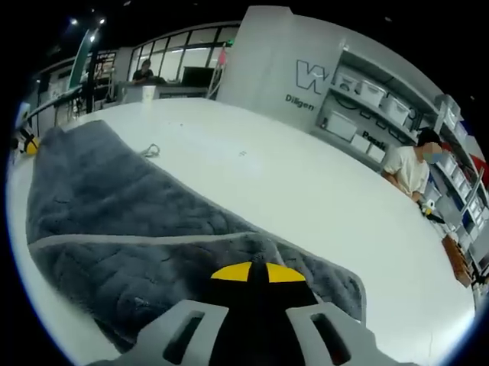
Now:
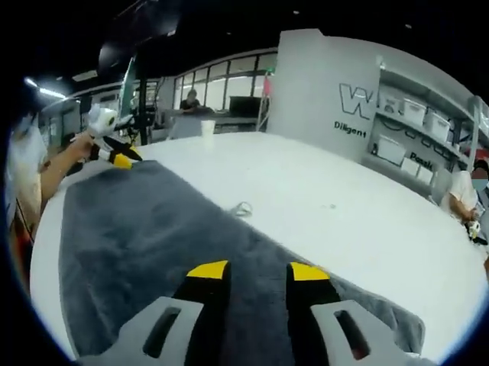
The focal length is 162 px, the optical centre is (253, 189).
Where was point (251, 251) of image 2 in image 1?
[142, 180]
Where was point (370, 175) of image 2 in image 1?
[308, 139]
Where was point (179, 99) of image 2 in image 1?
[135, 70]
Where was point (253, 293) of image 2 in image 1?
[129, 214]
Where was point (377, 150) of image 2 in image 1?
[327, 124]
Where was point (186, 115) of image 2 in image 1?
[137, 86]
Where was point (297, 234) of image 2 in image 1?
[196, 171]
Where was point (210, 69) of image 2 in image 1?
[170, 39]
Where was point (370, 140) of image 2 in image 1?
[320, 114]
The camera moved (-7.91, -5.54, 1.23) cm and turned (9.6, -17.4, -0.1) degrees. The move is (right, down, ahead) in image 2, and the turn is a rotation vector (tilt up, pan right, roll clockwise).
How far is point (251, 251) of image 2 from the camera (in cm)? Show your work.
Match in image 1: (142, 180)
Lens distortion: too large to triangulate
Depth by eye ≈ 18.6 cm
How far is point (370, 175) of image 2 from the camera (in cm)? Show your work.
Match in image 1: (308, 139)
Lens distortion: too large to triangulate
Depth by eye ≈ 58.8 cm
